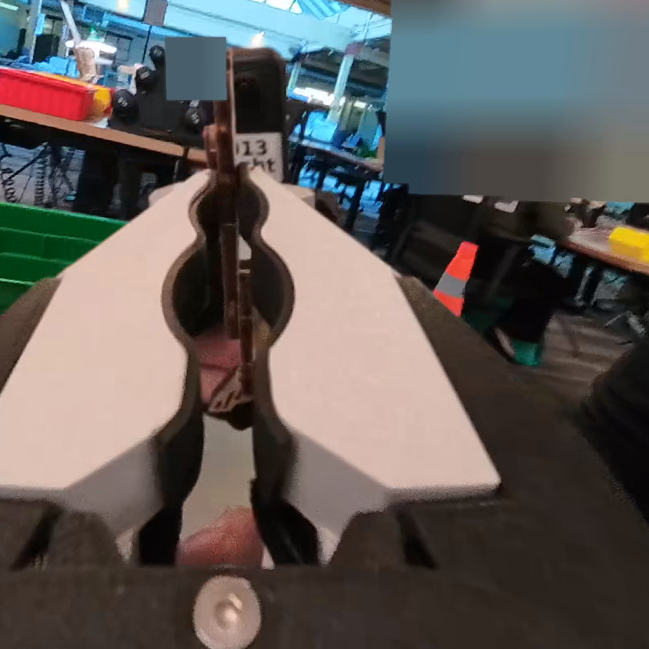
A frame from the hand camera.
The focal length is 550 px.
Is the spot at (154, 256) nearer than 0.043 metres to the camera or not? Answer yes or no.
no

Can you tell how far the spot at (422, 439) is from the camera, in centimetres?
Looks like 7.5 centimetres.

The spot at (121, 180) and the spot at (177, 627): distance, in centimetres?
They're about 252.4 centimetres apart.

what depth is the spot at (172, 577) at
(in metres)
Depth: 0.055 metres.

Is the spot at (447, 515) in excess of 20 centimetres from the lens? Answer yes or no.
no

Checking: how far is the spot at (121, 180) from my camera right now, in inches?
Roughly 90.6 inches.

